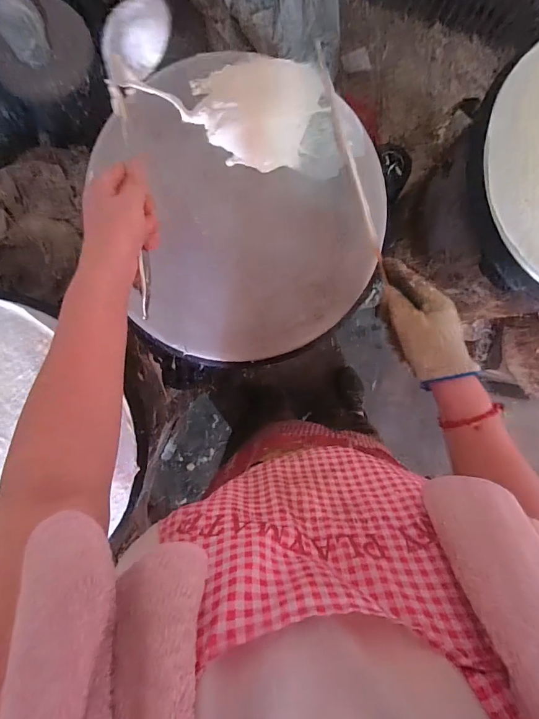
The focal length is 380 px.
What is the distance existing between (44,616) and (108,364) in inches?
8.50

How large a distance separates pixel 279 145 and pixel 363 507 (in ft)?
1.393

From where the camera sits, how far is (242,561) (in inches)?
8.73

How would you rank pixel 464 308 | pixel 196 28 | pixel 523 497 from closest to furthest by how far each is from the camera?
pixel 523 497, pixel 464 308, pixel 196 28

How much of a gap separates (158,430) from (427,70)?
1.616 metres

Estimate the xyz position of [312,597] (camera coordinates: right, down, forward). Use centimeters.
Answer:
(2.3, 12.5, 19.8)

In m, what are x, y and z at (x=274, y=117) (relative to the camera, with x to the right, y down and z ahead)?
(0.007, -0.299, 0.466)

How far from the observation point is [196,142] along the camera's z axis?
467mm

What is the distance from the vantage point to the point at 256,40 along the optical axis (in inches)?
43.02

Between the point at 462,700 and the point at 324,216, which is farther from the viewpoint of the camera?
the point at 324,216

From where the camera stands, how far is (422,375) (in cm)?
40.0

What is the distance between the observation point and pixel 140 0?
40.4cm

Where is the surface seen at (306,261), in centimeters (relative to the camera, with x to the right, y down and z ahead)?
(4.8, -12.7, 48.8)

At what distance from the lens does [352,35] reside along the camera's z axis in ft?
4.615

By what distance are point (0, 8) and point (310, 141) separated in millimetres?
922

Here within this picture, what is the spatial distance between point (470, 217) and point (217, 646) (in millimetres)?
599

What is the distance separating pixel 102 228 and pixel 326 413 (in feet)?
3.414

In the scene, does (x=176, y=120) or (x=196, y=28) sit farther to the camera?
(x=196, y=28)

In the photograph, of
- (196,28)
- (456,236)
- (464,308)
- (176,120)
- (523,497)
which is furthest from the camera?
(196,28)

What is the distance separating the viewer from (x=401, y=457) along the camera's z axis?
134.5cm

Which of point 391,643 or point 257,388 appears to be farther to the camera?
point 257,388

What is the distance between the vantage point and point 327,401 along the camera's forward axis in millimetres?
1290

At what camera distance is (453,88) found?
1.420 meters
